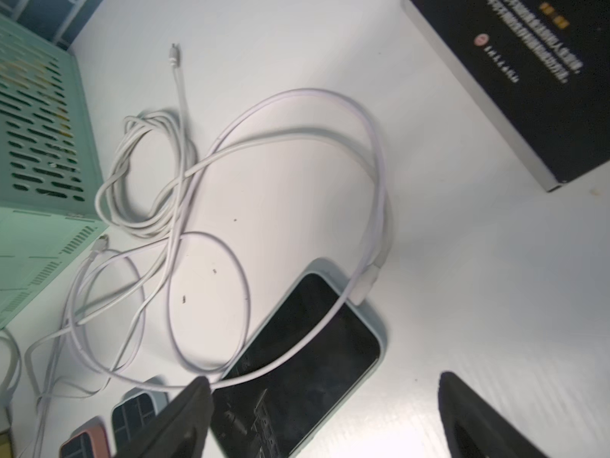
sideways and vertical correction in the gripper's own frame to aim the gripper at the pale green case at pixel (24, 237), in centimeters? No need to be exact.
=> 31 centimetres left, then 3 centimetres down
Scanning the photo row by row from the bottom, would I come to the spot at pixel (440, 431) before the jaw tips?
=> yes
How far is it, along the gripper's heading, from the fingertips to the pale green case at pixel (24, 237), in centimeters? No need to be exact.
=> 18 centimetres
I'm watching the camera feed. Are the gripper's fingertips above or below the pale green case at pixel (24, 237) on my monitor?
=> below
